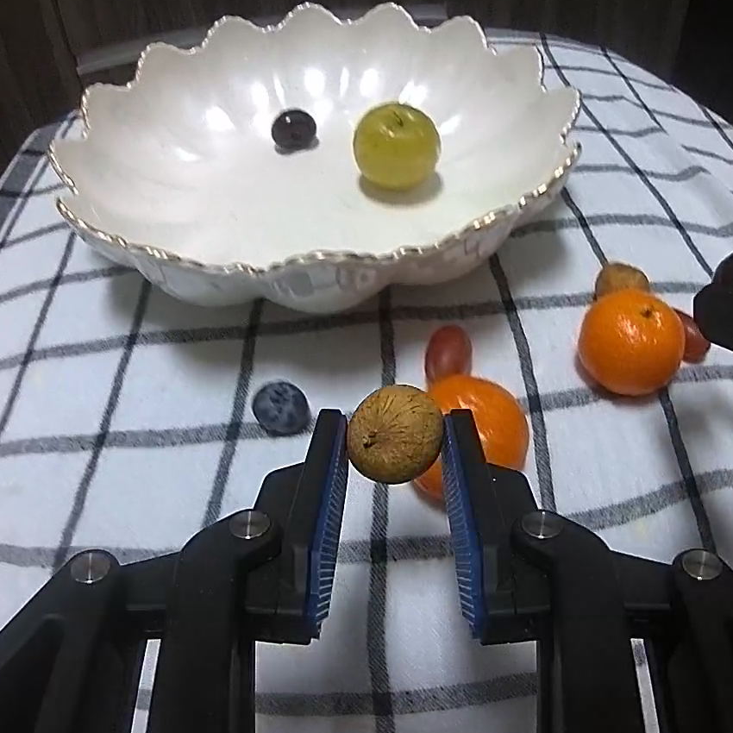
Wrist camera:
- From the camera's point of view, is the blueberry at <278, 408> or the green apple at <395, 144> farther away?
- The green apple.
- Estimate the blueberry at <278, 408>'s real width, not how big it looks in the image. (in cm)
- Approximately 2.1 cm.
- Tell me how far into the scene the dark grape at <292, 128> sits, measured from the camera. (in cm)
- Approximately 31.9 cm.
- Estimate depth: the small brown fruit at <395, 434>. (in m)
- Approximately 0.111 m.
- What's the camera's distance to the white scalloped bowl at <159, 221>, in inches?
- Approximately 10.8 in.
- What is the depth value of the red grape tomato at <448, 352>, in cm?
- Approximately 21.4 cm.
